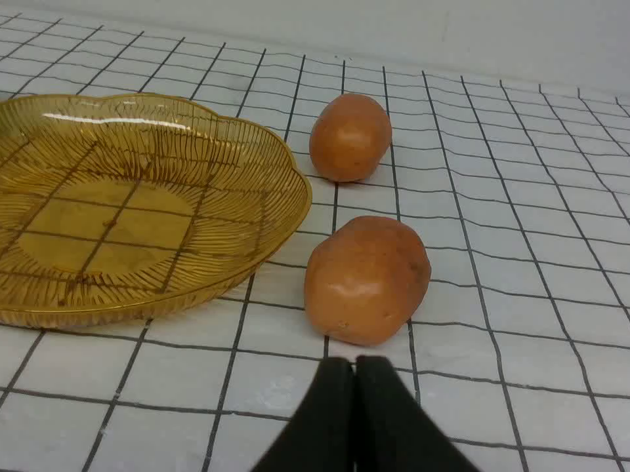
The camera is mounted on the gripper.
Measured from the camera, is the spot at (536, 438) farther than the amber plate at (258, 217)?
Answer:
Nope
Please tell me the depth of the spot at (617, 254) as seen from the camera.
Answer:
42.8cm
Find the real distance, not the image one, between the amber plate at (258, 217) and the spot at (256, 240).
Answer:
2.7cm
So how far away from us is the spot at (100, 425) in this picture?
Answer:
26.9cm
